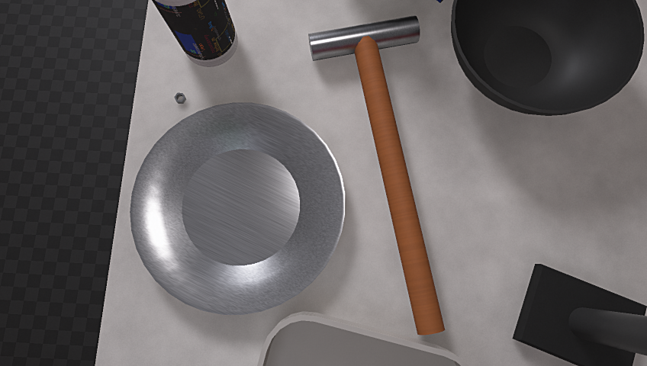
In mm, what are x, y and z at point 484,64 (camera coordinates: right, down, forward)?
(167, -122, 446)

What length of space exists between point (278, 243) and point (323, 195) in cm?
6.2

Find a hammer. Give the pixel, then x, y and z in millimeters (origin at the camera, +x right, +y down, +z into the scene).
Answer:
[389, 150], at (62, -30, 405)

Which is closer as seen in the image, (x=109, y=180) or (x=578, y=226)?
(x=578, y=226)

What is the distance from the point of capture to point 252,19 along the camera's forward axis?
46.1 centimetres

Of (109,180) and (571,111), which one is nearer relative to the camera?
(571,111)

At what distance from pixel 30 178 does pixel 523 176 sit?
1177 millimetres

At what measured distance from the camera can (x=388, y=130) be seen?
16.11 inches

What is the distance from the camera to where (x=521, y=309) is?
0.398m

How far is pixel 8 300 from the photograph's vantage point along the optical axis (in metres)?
1.052

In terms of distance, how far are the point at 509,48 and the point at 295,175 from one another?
25.9cm

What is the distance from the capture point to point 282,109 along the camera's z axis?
440mm

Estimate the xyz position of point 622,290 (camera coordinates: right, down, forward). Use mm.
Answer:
(280, 100, 404)

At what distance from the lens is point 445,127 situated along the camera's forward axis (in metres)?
0.436

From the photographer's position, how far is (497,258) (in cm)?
41.0

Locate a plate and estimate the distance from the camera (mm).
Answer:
(237, 208), 416 mm

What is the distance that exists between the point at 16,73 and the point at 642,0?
54.25 inches

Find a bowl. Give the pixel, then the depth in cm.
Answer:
(548, 51), 44.9 cm

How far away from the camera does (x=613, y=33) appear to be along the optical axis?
1.354ft

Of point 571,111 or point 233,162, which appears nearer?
point 571,111
